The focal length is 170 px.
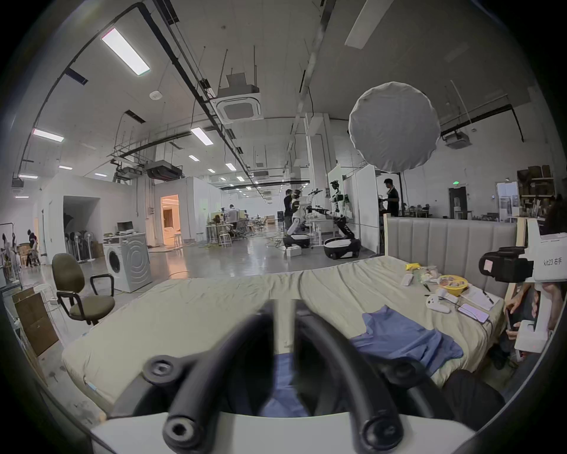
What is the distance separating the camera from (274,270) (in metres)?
2.945

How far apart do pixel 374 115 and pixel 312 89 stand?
4.969m

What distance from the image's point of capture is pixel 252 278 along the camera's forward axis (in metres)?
1.186

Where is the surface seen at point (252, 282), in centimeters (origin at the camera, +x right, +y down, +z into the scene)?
(-21.1, 37.5, 109.9)

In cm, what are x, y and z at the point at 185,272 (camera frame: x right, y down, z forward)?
(-198.5, 91.3, 295.5)

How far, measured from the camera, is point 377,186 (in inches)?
105.74

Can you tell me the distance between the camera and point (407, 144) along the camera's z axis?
107.4cm

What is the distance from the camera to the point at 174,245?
19.501 ft

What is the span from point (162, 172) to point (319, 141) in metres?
6.554

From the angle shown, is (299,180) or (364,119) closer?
(364,119)

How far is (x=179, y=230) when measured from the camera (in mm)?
6603

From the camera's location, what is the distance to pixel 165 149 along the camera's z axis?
5.554 m

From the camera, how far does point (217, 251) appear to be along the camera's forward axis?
491.1 centimetres

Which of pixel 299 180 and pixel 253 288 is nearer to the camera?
pixel 253 288

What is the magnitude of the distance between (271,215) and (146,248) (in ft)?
19.006

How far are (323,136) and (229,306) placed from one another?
7.016 metres

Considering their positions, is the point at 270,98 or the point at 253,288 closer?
the point at 253,288

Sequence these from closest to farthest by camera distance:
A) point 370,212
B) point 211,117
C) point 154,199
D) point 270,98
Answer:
point 370,212
point 211,117
point 270,98
point 154,199

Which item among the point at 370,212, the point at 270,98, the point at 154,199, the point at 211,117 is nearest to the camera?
the point at 370,212

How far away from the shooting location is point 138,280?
1.860 metres

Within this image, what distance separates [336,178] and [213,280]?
413.7 cm

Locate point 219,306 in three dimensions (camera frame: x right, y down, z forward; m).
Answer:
(-0.335, 0.408, 0.773)

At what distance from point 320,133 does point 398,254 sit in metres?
6.434
